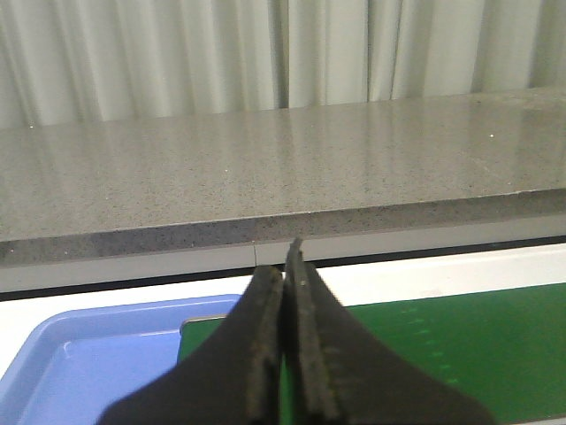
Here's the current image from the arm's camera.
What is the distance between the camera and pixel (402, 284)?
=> 594 millimeters.
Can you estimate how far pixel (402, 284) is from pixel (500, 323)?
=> 186 millimeters.
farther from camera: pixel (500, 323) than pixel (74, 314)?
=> No.
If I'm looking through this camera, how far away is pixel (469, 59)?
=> 1168 millimeters.
